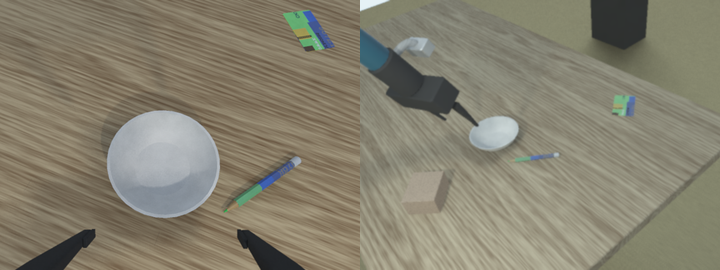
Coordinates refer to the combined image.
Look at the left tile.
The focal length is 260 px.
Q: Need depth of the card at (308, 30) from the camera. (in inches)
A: Approximately 17.2 in.
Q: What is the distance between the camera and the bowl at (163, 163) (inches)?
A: Approximately 12.0 in.
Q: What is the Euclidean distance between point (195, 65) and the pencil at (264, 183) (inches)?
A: Approximately 7.5 in.
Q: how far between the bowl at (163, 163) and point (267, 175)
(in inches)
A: Approximately 4.9 in.
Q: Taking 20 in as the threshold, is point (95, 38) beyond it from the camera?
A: No.
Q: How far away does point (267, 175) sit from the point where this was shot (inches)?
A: Approximately 12.4 in.
